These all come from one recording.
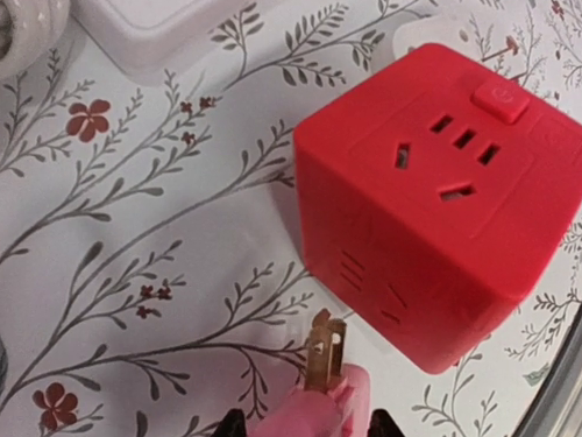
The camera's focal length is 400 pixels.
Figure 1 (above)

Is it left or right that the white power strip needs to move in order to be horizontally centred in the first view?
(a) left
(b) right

b

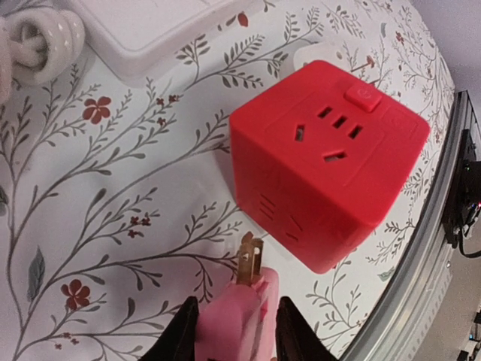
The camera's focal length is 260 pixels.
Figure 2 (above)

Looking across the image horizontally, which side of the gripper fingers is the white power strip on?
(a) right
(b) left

b

